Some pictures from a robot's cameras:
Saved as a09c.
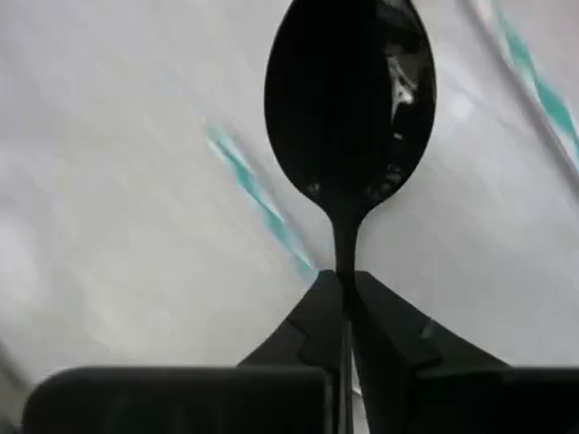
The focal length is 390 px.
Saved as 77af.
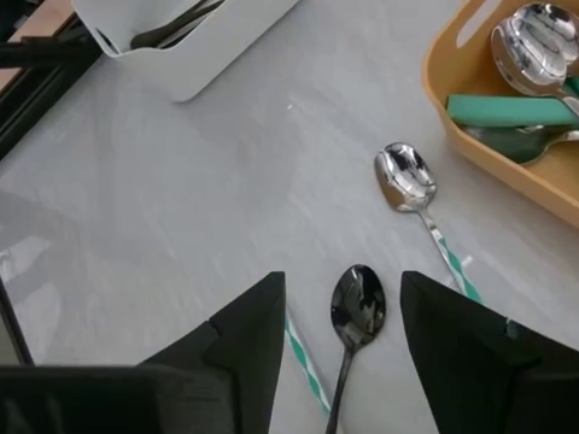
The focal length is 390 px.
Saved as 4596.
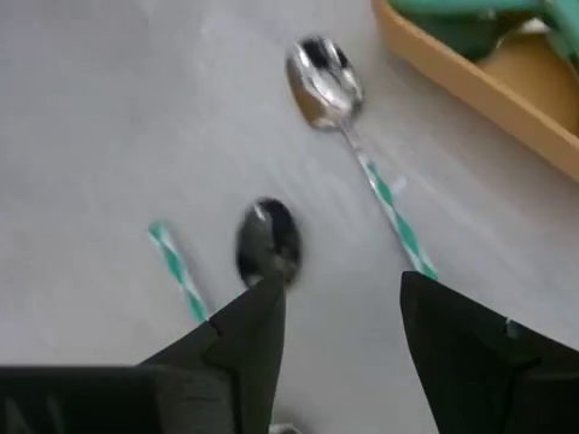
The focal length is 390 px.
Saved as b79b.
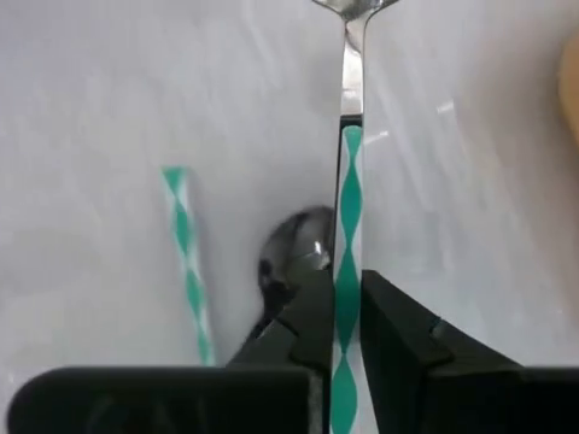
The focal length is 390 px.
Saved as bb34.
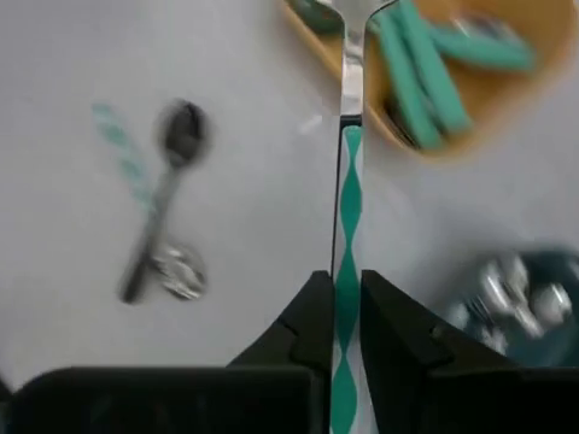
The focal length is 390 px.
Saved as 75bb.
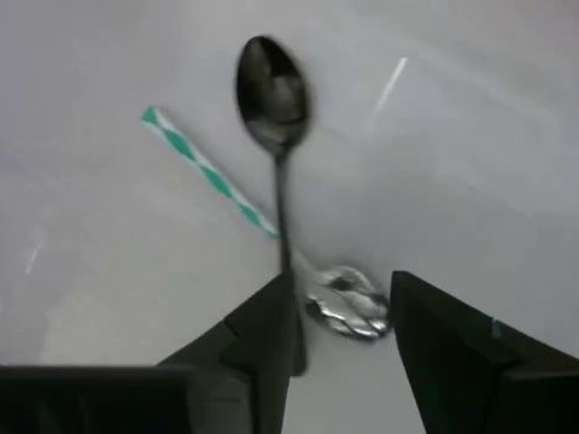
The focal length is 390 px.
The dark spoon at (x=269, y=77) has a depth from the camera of 7.4 inches.
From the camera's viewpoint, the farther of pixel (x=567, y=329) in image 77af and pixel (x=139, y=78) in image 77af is pixel (x=139, y=78) in image 77af.
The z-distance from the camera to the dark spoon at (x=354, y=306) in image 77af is 10.2 inches.
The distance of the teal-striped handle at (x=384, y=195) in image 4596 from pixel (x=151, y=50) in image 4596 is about 7.0 inches.
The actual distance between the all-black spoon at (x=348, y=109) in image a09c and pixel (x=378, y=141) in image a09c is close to 0.5 inches.
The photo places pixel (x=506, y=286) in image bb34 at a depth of 11.8 inches.
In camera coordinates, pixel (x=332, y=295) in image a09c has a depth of 3.4 inches.
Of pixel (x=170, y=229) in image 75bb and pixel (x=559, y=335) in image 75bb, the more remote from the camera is pixel (x=170, y=229) in image 75bb.
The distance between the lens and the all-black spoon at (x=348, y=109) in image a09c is 4.3 inches.
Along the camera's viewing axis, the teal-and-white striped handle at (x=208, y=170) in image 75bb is 8.6 inches out.
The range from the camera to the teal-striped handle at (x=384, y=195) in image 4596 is 8.3 inches.
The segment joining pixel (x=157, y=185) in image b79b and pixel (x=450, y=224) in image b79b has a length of 5.3 inches.
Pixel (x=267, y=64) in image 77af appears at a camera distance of 14.5 inches.
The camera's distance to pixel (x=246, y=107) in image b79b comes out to 7.0 inches.
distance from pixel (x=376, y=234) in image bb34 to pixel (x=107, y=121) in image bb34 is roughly 9.8 inches
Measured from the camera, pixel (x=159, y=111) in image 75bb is 8.8 inches away.
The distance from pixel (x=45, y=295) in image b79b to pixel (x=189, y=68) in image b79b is 5.1 inches.
